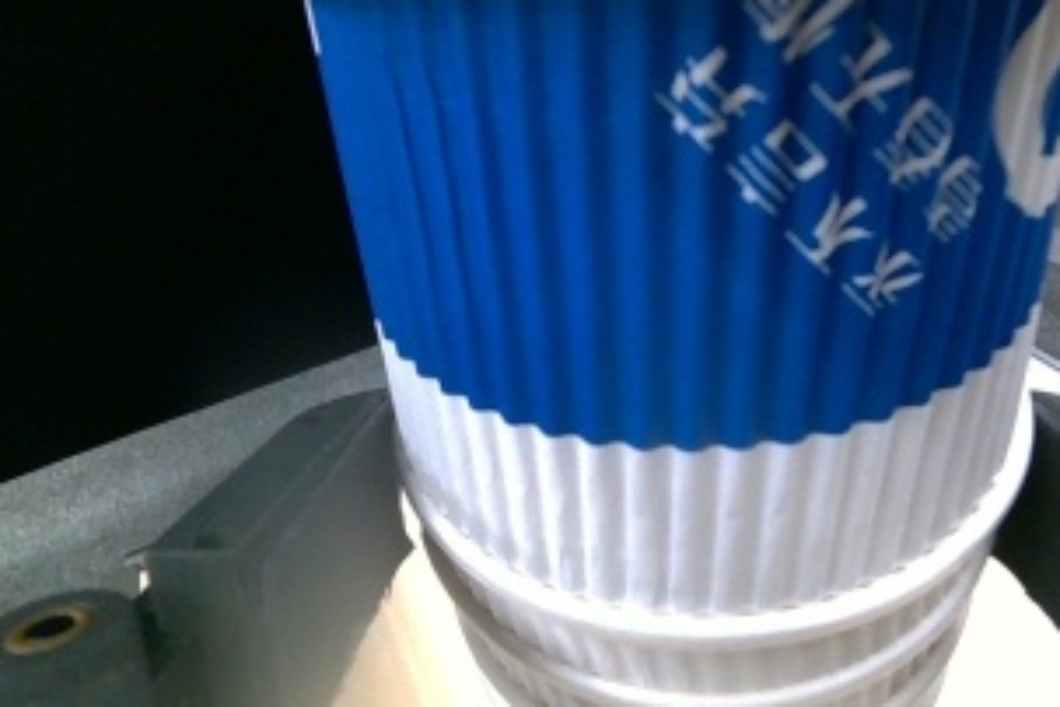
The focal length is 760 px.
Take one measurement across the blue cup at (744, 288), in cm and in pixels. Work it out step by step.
Actual size ≈ 5.2 cm
Edges: (369, 288), (1040, 288)
Size in pixels = 1040 - 369 = 671 px
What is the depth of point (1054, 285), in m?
1.626
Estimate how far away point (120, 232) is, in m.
1.120
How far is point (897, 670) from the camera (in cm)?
7.5
